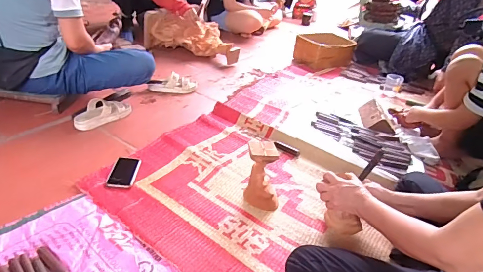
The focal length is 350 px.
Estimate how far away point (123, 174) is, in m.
1.088
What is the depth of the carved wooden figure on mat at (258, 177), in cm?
102.6
